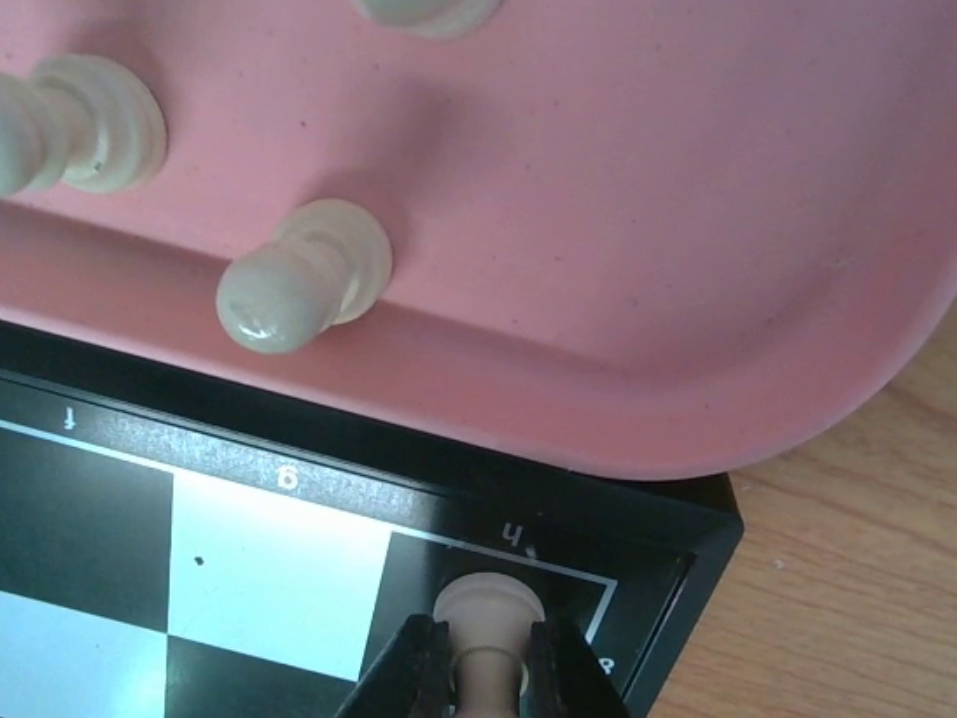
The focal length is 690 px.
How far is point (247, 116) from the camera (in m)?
0.087
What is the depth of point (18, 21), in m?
0.085
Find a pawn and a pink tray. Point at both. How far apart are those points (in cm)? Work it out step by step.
Pawn: at (322, 272), depth: about 7.7 cm
Pink tray: at (684, 218), depth: about 8.8 cm
Offset across the image: about 4.5 cm
Depth offset = 8.8 - 7.7 = 1.1 cm
Distance = sqrt(offset across the image^2 + depth offset^2) = sqrt(4.5^2 + 1.1^2) = 4.6 cm
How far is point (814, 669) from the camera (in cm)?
12.2
